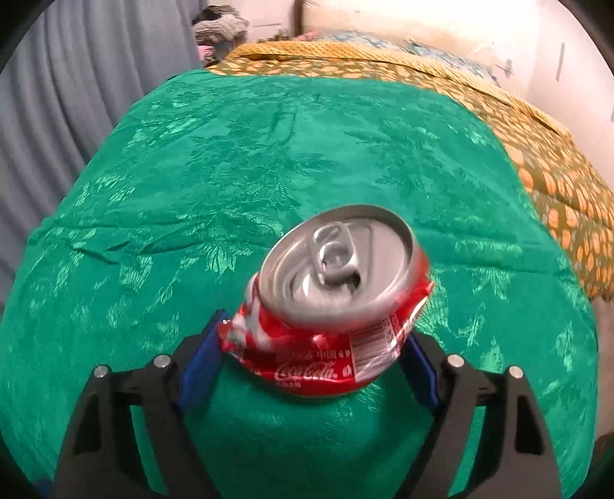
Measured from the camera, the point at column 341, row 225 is 3.5 inches away.
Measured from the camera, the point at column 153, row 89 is 36.7 inches away.
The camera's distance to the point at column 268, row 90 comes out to 12.7 inches.
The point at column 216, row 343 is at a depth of 3.6 inches.
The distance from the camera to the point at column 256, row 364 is 3.4 inches.
